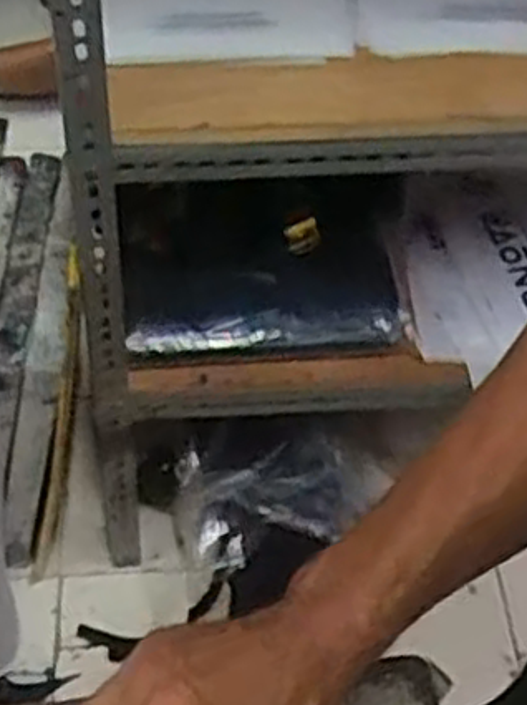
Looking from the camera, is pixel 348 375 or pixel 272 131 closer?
pixel 272 131

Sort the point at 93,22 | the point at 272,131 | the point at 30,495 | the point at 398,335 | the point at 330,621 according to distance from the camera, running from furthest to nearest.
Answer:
the point at 30,495, the point at 398,335, the point at 272,131, the point at 93,22, the point at 330,621

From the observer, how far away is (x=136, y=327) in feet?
3.747

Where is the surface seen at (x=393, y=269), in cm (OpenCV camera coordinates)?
(15.2, -9.8, 121.2)

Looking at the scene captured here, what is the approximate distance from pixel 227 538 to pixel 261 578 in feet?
0.220

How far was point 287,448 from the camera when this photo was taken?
4.623 feet

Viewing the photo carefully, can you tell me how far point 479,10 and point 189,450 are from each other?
737mm

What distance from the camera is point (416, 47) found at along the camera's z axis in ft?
3.041

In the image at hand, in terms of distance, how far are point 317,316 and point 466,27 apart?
0.378 metres

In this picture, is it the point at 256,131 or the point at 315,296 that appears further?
the point at 315,296

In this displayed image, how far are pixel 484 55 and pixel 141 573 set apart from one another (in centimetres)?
83.6

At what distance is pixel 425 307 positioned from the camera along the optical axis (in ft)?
3.956

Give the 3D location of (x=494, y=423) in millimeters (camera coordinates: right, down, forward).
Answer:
(102, 31, 462)

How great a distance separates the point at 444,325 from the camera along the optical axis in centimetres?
119.8

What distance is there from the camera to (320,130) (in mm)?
885

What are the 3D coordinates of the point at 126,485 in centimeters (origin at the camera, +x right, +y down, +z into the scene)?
(-17.5, 16.8, 134.6)

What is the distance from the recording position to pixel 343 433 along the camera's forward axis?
1427 mm

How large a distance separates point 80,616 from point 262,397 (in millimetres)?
439

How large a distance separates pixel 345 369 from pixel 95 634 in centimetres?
51.2

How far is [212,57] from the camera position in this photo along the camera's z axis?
3.062 ft

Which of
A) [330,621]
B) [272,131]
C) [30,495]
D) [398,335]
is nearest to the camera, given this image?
[330,621]

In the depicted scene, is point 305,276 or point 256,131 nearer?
point 256,131

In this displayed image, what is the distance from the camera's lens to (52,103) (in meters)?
1.940
